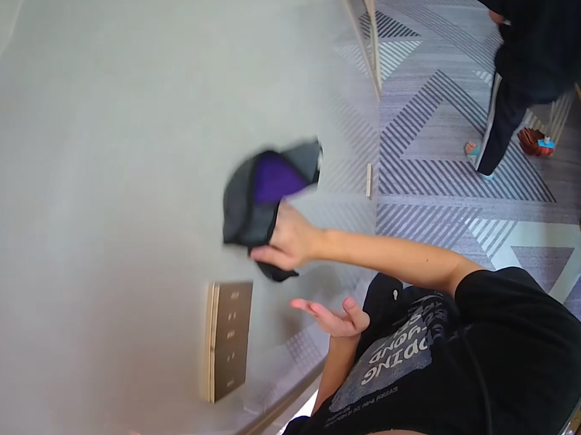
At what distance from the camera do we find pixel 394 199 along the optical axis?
5.031 feet

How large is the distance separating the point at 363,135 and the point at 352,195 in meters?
0.433

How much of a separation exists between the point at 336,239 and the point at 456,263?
0.658ft

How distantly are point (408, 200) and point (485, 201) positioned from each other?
1.690 ft

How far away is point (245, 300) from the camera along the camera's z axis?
350mm

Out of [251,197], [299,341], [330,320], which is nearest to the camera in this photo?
[251,197]

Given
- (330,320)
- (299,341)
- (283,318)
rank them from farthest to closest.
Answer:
(299,341)
(283,318)
(330,320)

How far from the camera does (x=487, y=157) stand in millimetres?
1046

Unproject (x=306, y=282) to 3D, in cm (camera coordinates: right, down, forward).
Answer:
(3.5, 14.2, 55.7)

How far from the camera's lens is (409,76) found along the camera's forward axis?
1.577m

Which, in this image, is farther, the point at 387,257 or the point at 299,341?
the point at 299,341

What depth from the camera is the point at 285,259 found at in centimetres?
38.0

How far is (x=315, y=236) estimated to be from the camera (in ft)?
1.353

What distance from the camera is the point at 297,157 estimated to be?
0.335 meters

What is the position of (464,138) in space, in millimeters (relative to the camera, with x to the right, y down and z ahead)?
(1123, -520, 1362)

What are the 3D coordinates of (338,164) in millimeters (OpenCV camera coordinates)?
(333, -368, 1770)

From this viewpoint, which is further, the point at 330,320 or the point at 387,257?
the point at 387,257

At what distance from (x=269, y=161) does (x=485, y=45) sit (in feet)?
7.600

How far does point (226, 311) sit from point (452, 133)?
1703mm

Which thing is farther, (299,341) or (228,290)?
(299,341)

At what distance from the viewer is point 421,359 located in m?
0.224

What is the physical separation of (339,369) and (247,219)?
0.331 meters

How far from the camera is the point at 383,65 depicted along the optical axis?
69.03 inches
